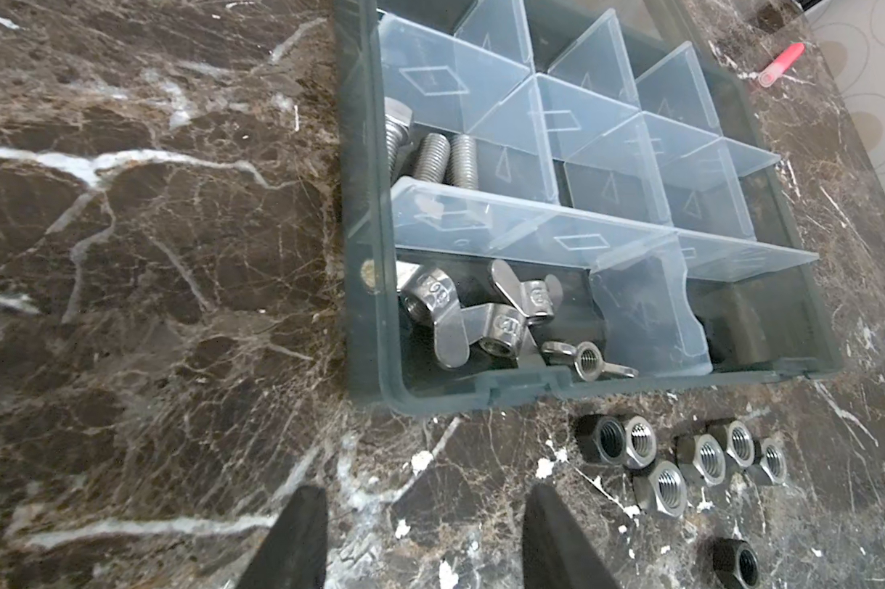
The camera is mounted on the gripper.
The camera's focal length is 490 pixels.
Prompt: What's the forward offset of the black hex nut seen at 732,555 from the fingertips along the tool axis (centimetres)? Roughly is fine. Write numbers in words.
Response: nine centimetres

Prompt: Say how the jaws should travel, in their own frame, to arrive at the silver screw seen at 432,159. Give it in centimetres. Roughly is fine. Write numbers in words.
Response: right one centimetre / up two centimetres / forward sixteen centimetres

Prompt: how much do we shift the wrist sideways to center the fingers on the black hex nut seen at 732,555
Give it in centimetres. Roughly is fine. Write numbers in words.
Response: right sixteen centimetres

